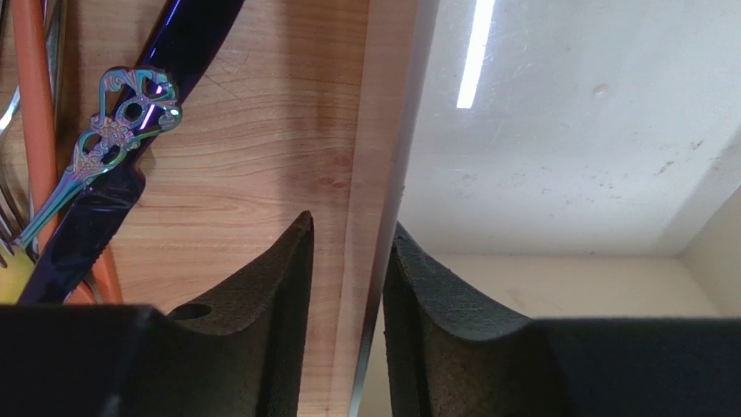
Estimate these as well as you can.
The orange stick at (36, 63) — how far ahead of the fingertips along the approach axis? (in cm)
1.1 cm
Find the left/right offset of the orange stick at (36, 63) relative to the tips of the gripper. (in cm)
Left 7.7 cm
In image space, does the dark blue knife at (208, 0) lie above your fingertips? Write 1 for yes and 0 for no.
1
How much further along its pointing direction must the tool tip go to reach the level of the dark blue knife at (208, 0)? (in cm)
2.6 cm
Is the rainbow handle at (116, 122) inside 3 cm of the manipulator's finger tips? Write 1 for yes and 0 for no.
0
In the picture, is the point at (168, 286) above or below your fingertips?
Below
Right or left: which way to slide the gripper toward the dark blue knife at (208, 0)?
Left
